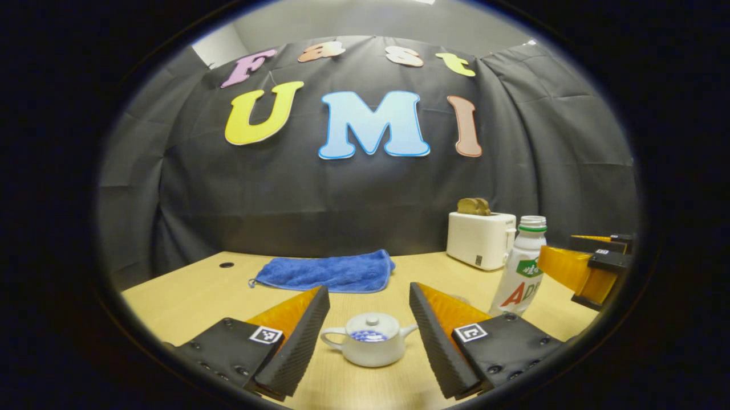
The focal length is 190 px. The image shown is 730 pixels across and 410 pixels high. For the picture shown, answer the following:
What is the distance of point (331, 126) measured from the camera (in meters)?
0.630

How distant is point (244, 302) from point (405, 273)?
0.450 metres

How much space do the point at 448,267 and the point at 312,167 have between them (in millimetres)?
609

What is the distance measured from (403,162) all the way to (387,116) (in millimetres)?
228

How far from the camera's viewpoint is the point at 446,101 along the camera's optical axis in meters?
0.670

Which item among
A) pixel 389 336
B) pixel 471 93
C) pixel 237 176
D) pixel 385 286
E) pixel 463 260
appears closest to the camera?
pixel 389 336

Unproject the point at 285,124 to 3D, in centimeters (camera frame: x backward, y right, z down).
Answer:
(-60.8, -33.5, -38.3)

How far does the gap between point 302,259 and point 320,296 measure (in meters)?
0.471

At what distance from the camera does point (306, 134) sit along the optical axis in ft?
2.037

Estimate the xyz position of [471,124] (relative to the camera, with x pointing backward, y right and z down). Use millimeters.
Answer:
(-695, 494, -466)

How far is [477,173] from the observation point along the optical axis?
704mm

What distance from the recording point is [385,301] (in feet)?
1.166

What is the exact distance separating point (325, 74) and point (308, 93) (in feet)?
0.528

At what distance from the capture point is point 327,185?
0.638 meters

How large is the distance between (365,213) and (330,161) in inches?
9.81

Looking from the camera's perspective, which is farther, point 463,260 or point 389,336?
point 463,260

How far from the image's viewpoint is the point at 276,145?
0.607 metres

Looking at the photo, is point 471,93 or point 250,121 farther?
point 471,93

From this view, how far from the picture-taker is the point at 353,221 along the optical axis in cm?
65.8

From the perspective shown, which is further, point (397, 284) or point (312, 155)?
point (312, 155)

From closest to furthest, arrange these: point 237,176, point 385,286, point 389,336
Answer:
point 389,336 < point 385,286 < point 237,176

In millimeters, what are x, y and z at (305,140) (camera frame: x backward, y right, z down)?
(-621, -241, -296)

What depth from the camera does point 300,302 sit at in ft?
0.347
